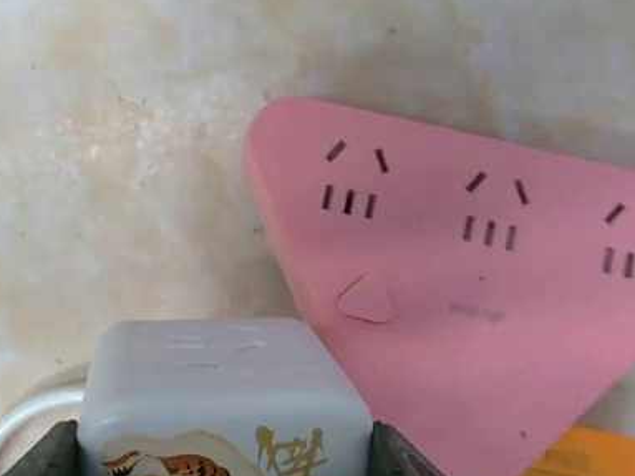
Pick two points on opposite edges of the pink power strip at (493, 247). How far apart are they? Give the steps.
True span ≈ 10.9 cm
Opposite edges: (359, 110), (619, 376)
Span in the image = √((619 − 359)² + (376 − 110)²) = 372 px
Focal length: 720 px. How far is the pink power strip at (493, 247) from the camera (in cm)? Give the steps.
Depth = focal length × true span ÷ span in the image = 720 × 10.9 ÷ 372 = 21.1 cm
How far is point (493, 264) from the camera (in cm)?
21.1
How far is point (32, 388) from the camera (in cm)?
27.7
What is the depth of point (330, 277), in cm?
21.0
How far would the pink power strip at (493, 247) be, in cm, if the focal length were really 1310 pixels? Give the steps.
Depth = focal length × true span ÷ span in the image = 1310 × 10.9 ÷ 372 = 38.4 cm
